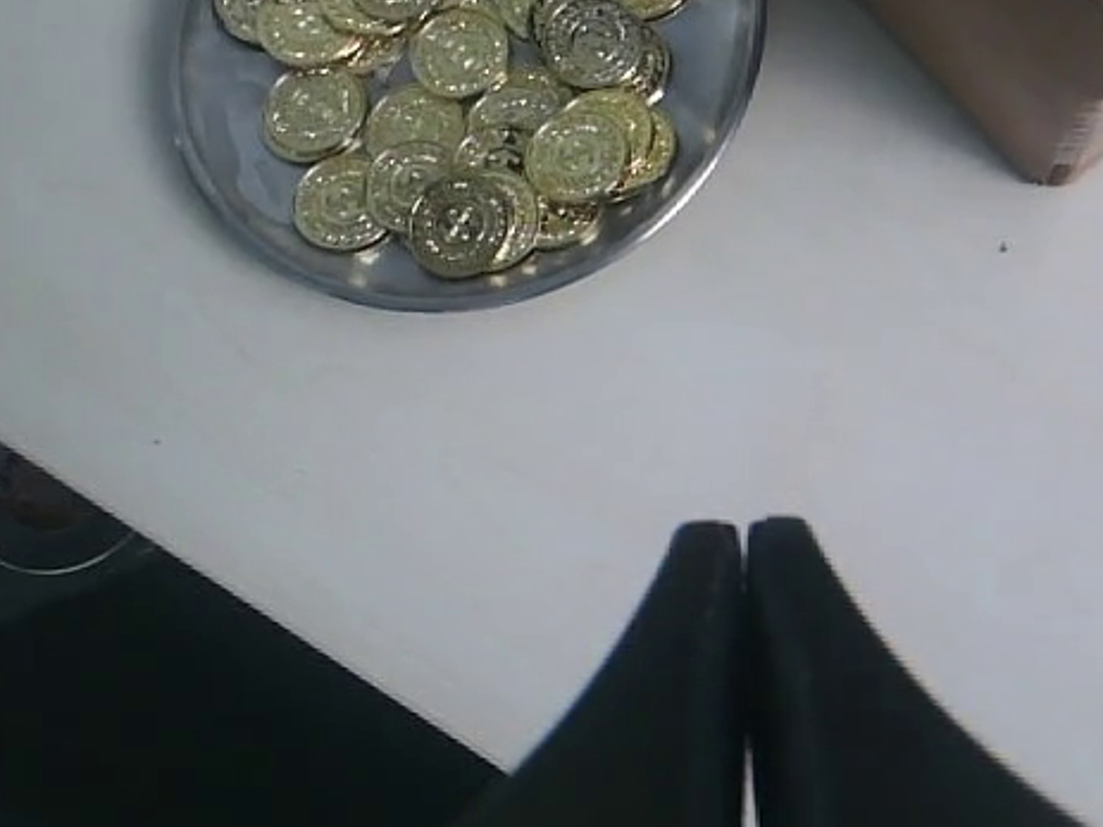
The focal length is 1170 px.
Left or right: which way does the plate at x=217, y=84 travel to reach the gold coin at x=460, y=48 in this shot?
right
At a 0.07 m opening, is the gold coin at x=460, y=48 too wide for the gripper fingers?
no
